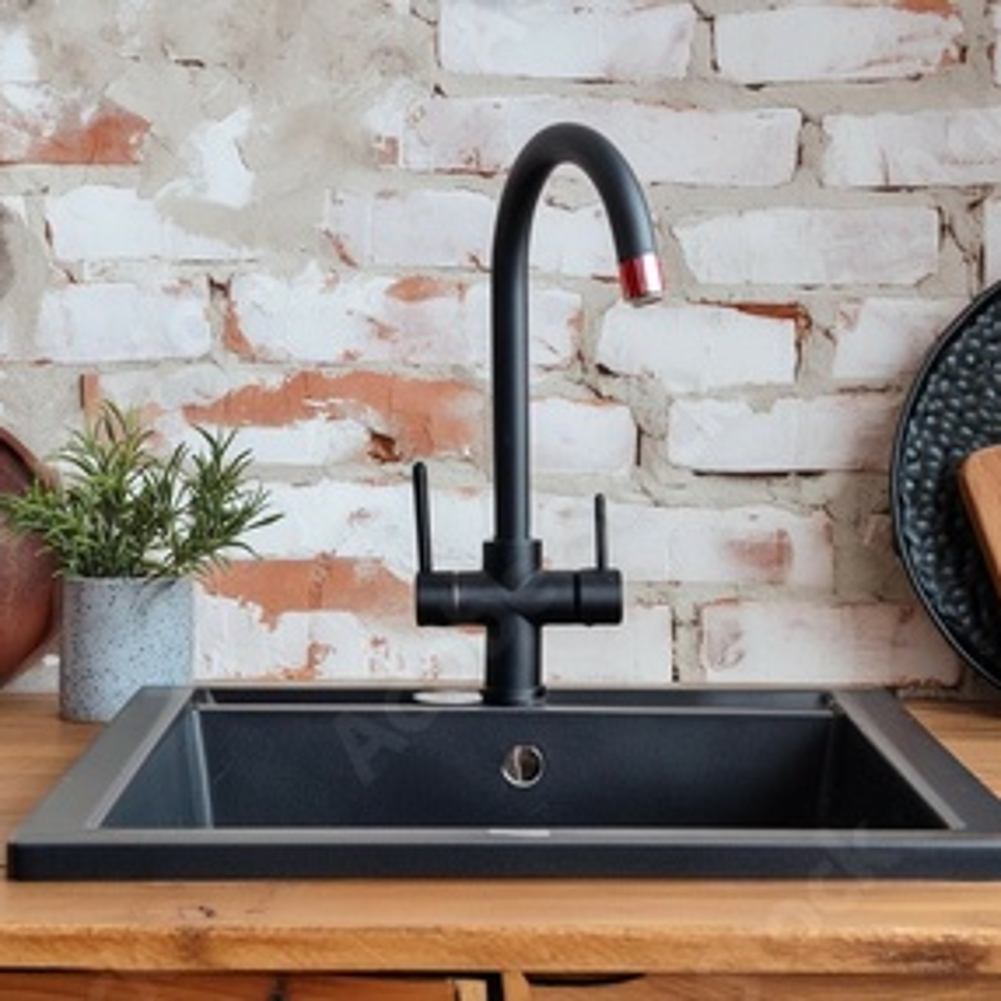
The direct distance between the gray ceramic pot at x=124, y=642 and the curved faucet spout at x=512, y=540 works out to twenty-six centimetres.
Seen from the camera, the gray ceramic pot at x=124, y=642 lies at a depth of two hundred five centimetres.
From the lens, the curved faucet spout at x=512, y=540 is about two hundred centimetres away.
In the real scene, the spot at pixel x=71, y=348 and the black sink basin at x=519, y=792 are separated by forty-five centimetres, point to point.
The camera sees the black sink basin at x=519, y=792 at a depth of two hundred centimetres.
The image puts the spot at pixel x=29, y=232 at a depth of two hundred sixteen centimetres.
